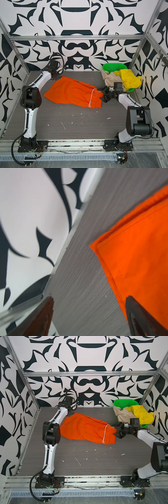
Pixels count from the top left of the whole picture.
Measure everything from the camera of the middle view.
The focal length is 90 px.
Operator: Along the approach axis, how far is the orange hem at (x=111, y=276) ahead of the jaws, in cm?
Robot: Still 8.9 cm.
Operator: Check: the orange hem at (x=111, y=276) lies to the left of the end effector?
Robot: No
